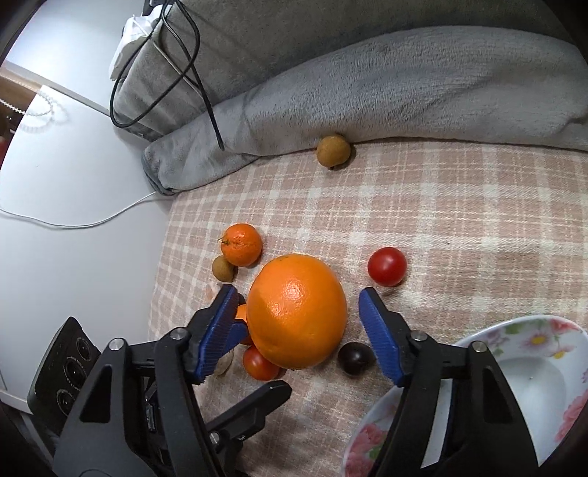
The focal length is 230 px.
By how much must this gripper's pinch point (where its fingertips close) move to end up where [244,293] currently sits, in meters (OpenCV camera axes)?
(-0.052, 0.025, 0.087)

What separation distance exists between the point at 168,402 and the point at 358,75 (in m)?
0.205

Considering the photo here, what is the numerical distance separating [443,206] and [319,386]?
0.526 ft

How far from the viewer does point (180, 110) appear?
0.262 meters

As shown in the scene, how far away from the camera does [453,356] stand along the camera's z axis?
6.0 centimetres

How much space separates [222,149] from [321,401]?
0.871 feet

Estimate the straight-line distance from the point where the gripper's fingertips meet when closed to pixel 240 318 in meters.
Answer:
0.072

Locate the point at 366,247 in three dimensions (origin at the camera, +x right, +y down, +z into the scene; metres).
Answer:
(0.051, 0.012, 0.159)

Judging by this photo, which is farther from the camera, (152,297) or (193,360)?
(152,297)

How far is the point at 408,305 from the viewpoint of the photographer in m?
0.129

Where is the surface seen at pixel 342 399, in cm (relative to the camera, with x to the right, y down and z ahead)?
(3.5, 12.4, 13.0)

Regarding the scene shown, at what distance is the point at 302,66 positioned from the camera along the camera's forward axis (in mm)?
155

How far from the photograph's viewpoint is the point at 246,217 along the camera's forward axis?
24.2 cm

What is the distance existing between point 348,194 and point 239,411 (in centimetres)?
16.8

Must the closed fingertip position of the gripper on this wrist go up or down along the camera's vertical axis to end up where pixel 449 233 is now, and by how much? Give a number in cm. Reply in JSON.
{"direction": "up", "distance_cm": 3.5}

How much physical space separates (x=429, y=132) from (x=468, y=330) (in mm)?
141

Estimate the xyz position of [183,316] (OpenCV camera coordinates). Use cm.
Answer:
(-15.3, 11.6, 26.6)

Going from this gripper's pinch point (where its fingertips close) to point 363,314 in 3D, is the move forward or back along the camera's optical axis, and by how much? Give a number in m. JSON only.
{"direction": "back", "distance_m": 0.026}

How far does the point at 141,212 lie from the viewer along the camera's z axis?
1.179 feet

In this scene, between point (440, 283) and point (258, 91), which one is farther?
point (258, 91)

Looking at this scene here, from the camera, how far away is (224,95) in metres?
0.226

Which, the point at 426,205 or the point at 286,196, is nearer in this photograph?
the point at 426,205

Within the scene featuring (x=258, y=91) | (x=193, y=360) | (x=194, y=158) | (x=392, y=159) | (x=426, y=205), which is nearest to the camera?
(x=193, y=360)

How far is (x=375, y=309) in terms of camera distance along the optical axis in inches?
3.62

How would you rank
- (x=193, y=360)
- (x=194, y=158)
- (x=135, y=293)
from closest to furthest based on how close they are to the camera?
1. (x=193, y=360)
2. (x=194, y=158)
3. (x=135, y=293)

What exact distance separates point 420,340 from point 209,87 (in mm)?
297

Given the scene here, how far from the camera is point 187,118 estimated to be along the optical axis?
0.280 m
